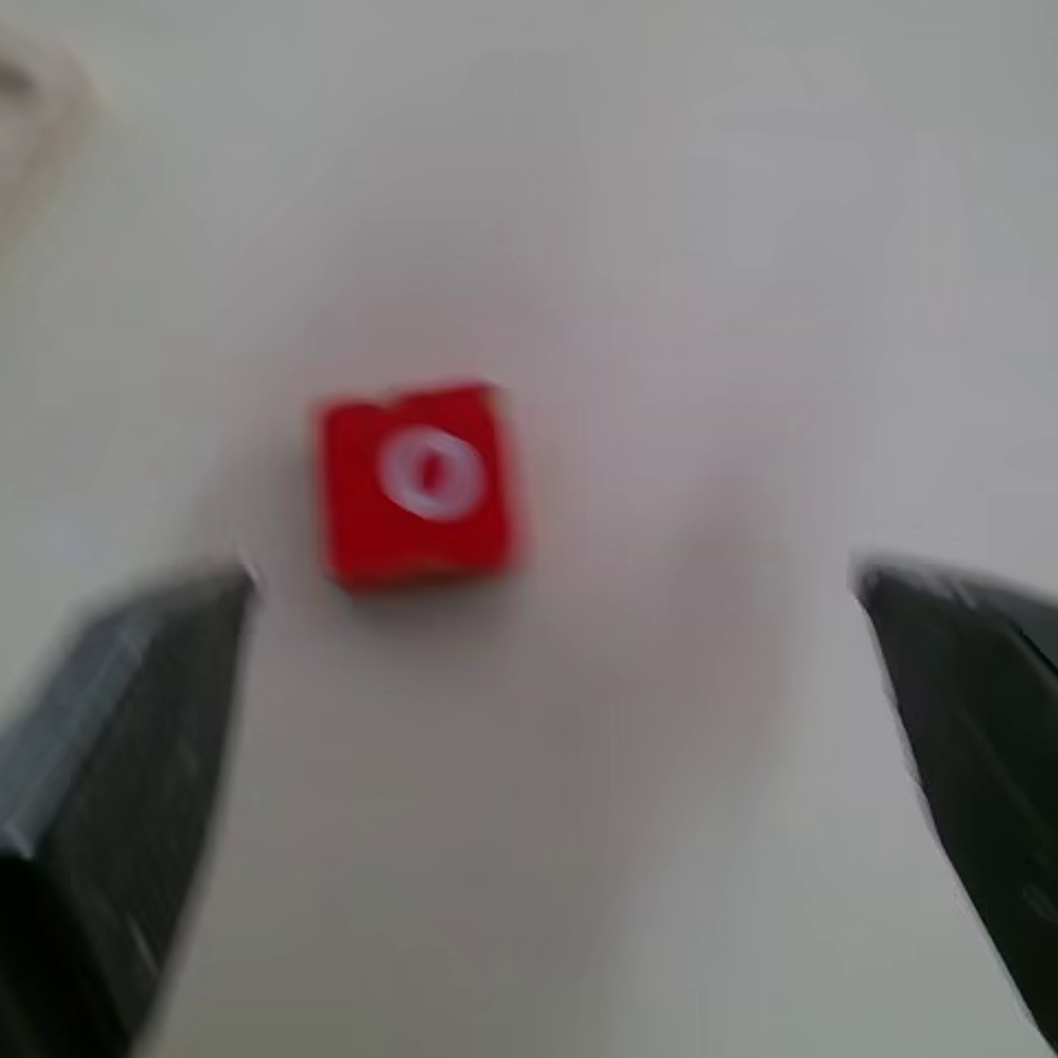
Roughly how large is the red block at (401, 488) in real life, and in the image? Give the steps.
Actual span: about 3.0 cm
Edges: (323, 498), (507, 475)
Apparent span = sqrt((507 - 323)^2 + (498 - 475)^2) = 185 px
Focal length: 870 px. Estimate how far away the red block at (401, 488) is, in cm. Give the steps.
Depth = focal length * actual span / apparent span = 870 * 3.0 / 185 = 14.1 cm
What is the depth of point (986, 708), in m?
0.074
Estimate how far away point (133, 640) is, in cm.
7.1
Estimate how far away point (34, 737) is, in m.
0.062
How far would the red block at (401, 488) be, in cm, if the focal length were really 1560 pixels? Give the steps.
Depth = focal length * actual span / apparent span = 1560 * 3.0 / 185 = 25.3 cm
